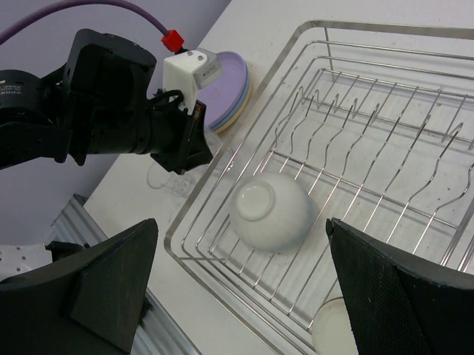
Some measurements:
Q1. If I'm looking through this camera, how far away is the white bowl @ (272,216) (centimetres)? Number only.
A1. 36.7

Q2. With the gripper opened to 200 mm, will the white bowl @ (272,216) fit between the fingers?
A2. Yes

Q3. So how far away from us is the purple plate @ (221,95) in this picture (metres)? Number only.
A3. 0.587

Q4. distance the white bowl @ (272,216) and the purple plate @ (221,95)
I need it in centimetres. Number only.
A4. 32.0

